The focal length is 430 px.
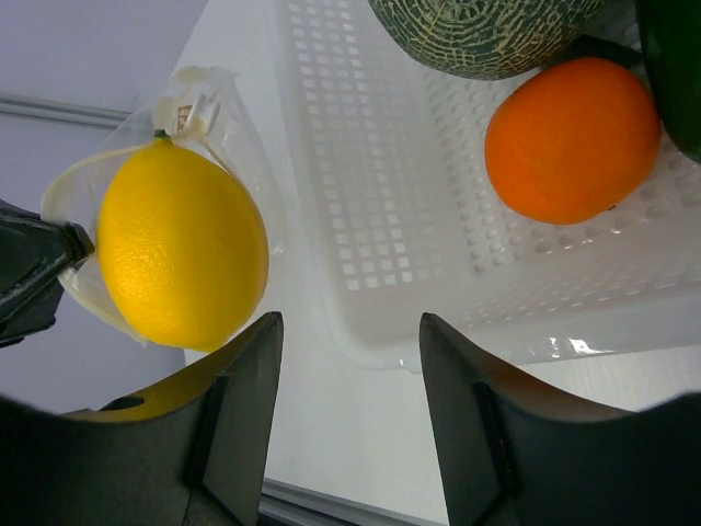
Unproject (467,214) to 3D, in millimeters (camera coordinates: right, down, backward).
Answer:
(81, -38, -308)

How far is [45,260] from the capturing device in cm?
16.1

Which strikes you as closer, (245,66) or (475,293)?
(475,293)

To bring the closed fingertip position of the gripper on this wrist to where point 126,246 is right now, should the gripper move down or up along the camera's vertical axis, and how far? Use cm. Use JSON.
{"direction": "up", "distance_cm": 2.7}

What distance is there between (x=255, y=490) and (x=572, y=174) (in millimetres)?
167

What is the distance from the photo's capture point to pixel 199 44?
677 mm

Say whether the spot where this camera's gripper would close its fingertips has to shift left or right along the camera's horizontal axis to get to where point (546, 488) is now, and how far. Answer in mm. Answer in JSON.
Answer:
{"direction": "right", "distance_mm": 28}

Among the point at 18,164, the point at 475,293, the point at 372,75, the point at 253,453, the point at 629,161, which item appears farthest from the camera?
the point at 18,164

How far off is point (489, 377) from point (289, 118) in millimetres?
250

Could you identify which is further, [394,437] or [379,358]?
[394,437]

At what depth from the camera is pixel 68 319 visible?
2.437ft

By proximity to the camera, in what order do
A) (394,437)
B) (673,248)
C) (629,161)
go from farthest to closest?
(394,437) → (673,248) → (629,161)

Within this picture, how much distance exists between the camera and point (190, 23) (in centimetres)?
68.6

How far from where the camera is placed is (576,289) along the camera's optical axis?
19.2 cm

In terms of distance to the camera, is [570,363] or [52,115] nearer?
[570,363]

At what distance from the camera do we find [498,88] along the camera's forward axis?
280 millimetres

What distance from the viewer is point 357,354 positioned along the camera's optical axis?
248 mm

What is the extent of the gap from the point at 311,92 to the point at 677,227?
234mm

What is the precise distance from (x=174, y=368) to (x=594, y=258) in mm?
793

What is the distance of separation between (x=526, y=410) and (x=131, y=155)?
168 millimetres

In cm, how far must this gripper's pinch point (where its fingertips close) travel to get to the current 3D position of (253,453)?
5.5

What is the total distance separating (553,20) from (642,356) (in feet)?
0.576

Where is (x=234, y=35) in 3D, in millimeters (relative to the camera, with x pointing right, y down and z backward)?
(-163, -316, -579)

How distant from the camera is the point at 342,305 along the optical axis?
26.8cm

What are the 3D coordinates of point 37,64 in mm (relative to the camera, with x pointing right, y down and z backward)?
(-522, -335, -698)

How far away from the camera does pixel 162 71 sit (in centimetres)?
78.1

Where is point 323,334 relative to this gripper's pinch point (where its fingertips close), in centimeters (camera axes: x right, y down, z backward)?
(-3.1, 5.1, -30.4)
